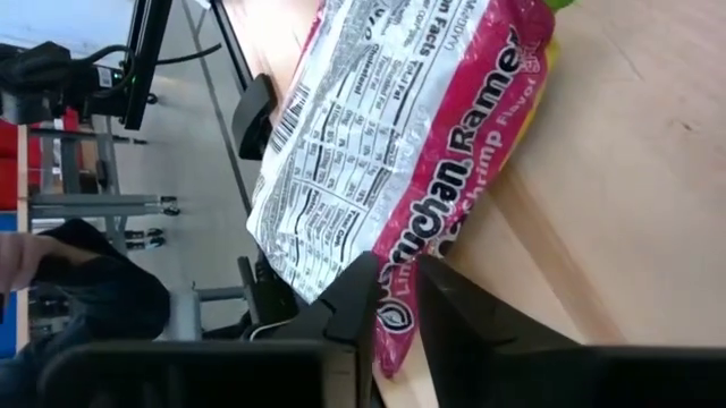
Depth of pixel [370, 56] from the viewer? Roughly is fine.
Looks like 4 inches.
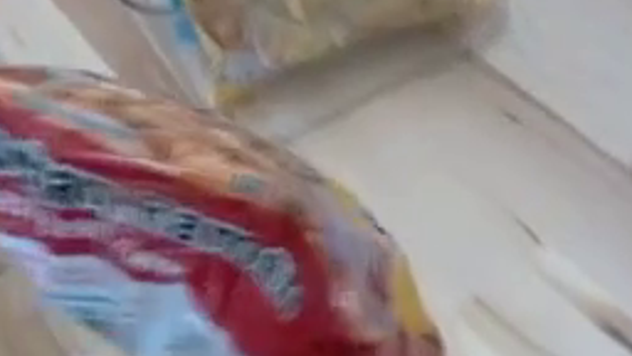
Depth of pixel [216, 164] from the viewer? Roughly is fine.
Looks like 5 inches.
